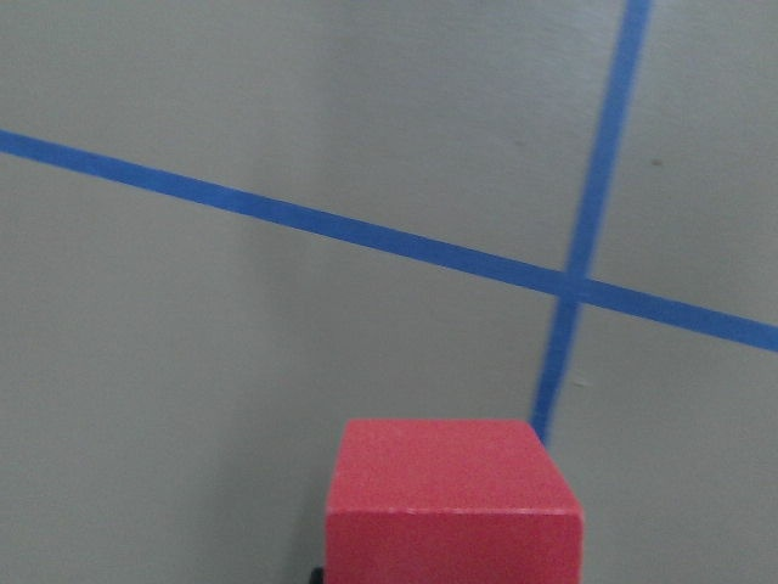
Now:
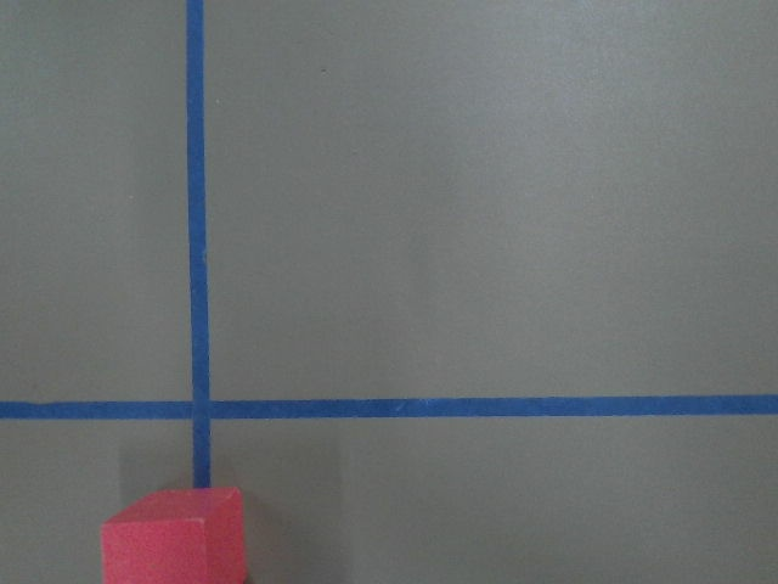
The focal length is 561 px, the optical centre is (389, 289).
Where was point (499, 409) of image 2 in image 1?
[96, 169]
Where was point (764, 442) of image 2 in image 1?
[362, 279]
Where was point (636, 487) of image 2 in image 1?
[214, 292]
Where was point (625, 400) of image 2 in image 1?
[229, 194]
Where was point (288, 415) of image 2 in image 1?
out of view
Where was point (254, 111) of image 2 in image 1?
out of view
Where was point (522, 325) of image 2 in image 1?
[144, 80]
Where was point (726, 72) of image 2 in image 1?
out of view
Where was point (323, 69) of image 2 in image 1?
out of view
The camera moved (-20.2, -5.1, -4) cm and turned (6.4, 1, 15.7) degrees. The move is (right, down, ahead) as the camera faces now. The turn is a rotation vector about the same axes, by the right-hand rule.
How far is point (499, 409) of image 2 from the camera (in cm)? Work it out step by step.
In image 1: (96, 169)
Lens distortion: small
Without the rotation = (96, 169) rotated by (-6.4, -1, -15.7) degrees = (73, 316)
Shift in x = 73 − 499 = -426 px
Pixels from centre = 73 − 389 = -316 px
Depth = (focal length × move right − pixels from centre × move ahead) ÷ shift = (561 × (-20.2) − (-316) × (-4)) ÷ (-426) = (-11332.2 − 1264) ÷ (-426) = -12596.2 ÷ (-426) = 29.6 cm
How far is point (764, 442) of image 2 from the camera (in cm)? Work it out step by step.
In image 1: (362, 279)
Lens distortion: small
Without the rotation = (362, 279) rotated by (-6.4, -1, -15.7) degrees = (359, 350)
Shift in x = 359 − 764 = -405 px
Pixels from centre = 359 − 389 = -30 px
Depth = (focal length × move right − pixels from centre × move ahead) ÷ shift = (561 × (-20.2) − (-30) × (-4)) ÷ (-405) = (-11332.2 − 120) ÷ (-405) = -11452.2 ÷ (-405) = 28.3 cm
